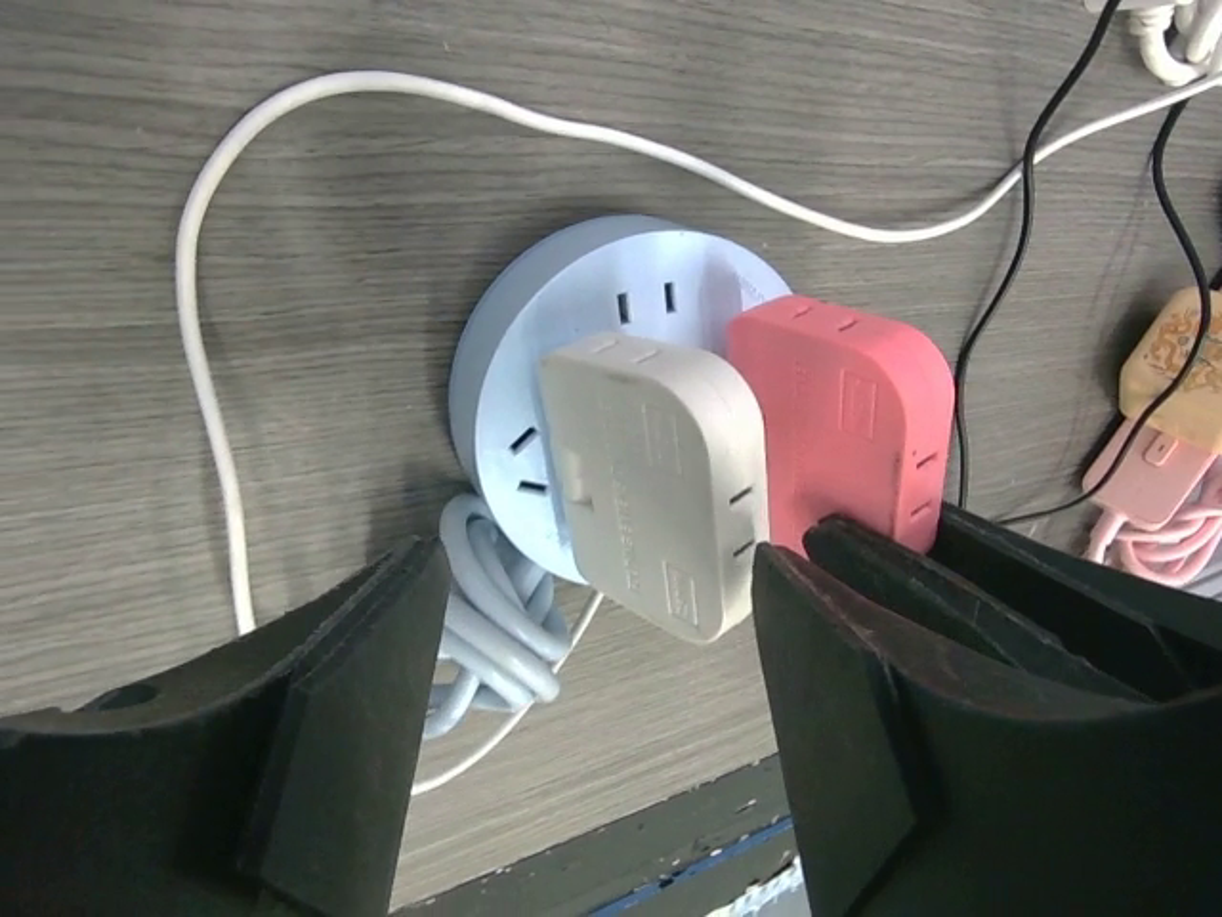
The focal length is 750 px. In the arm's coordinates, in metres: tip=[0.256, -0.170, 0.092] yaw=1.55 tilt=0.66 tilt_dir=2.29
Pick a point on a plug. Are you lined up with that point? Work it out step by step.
Plug: pixel (655, 425)
Spot straight below the gripper: (504, 466)
Error right in the image ≈ 0.016 m
Error up in the image ≈ 0.023 m
Image right, in the arm's axes = (cos(yaw), sin(yaw)) = (cos(1.55), sin(1.55)) = (0.021, 1.000)
Image up, in the arm's axes = (-sin(yaw), cos(yaw)) = (-1.000, 0.021)
Move = error right × image right + error up × image up = 0.016 × (0.021, 1.000) + 0.023 × (-1.000, 0.021) = (-0.023, 0.016) m
New position = tip + move = (0.256, -0.170) + (-0.023, 0.016) = (0.233, -0.154) m
Length of the move = √((-0.023)² + 0.016²) = 0.028 m
Lined up (within 0.02 m)? 0.028 ≥ 0.02, so no
